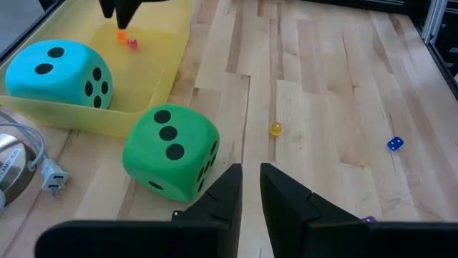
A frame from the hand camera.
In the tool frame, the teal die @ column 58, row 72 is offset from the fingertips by 0.20m to the left, 0.03m up and 0.16m forward.
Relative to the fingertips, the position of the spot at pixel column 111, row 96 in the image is higher.
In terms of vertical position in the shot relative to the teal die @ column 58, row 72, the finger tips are further down.
